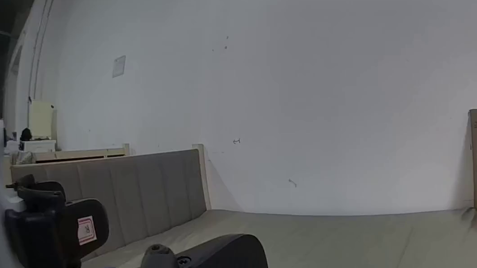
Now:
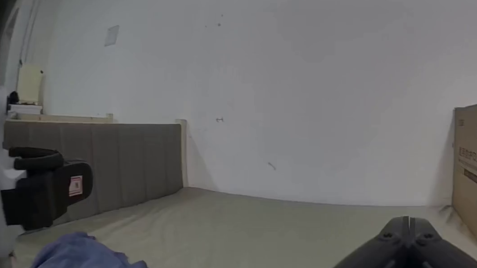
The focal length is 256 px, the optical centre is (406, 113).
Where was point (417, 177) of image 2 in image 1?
[437, 182]
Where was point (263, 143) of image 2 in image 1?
[282, 161]
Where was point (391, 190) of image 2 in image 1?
[412, 197]
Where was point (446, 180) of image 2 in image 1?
[466, 182]
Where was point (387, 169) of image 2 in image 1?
[407, 177]
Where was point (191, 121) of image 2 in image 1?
[207, 144]
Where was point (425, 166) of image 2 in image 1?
[444, 170]
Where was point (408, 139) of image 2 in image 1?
[426, 145]
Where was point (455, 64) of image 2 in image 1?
[466, 66]
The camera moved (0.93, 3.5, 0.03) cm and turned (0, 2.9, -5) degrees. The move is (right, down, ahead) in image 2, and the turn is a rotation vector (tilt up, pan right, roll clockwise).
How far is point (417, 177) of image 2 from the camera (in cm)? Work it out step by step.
In image 1: (437, 182)
Lens distortion: small
Corrected for the turn = (437, 182) rotated by (0, -2.9, 5) degrees = (418, 184)
Disparity in y = 184 - 177 = 7 px, too small to triangulate
Estimated depth ≈ 124.5 cm
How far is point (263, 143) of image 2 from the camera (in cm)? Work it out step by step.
In image 1: (282, 161)
Lens distortion: too large to triangulate
Estimated depth ≈ 117.7 cm
